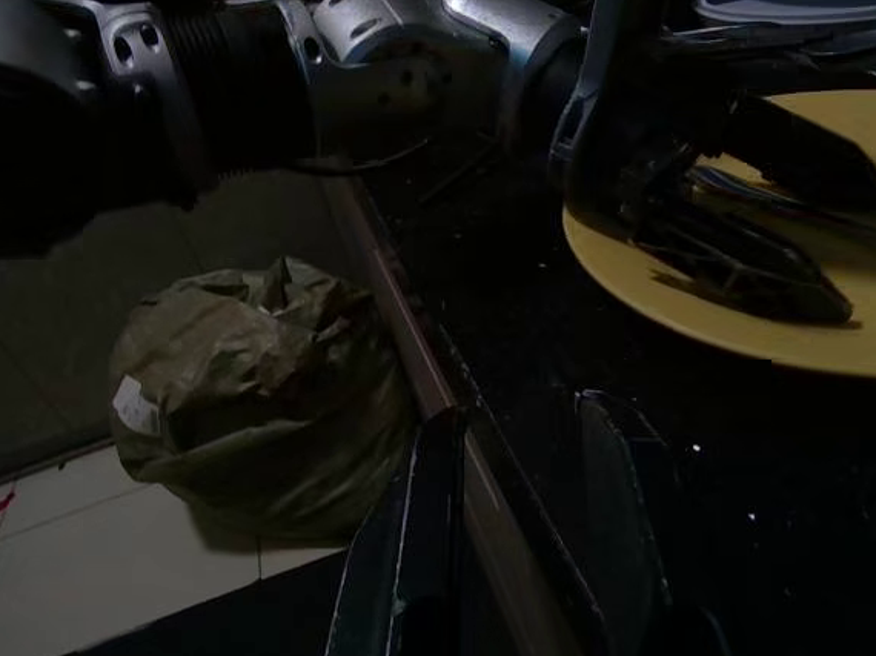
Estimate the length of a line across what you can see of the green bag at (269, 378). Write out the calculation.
True span ~ 46.4 cm
Edge pixels: (209, 515), (318, 271)
Span in pixels = sqrt((318 - 209)**2 + (515 - 271)**2) = 267 px
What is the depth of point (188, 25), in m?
0.215
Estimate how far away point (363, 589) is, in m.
0.067
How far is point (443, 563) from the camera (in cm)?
7.0
